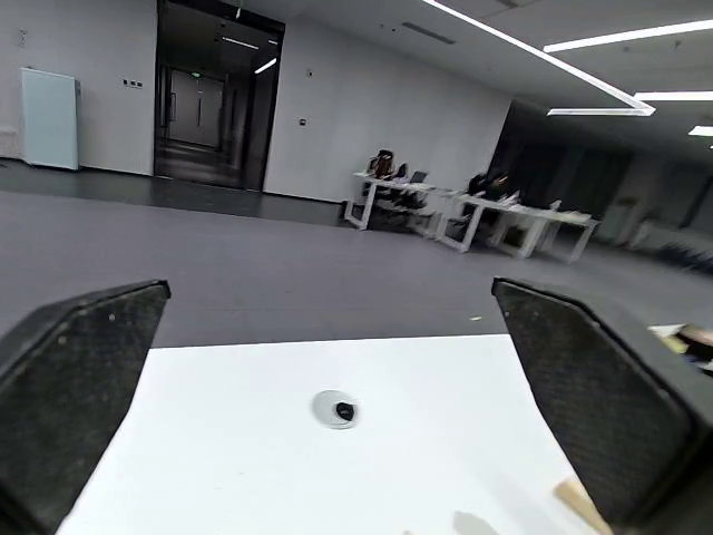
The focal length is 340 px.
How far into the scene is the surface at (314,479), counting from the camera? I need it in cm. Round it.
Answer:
Approximately 31 cm.
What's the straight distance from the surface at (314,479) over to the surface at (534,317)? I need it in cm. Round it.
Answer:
Approximately 30 cm.
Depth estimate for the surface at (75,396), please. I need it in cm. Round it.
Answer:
Approximately 6 cm.
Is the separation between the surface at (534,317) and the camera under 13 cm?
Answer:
Yes.
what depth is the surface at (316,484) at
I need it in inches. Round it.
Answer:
Approximately 12 in.
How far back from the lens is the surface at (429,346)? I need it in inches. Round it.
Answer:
Approximately 24 in.
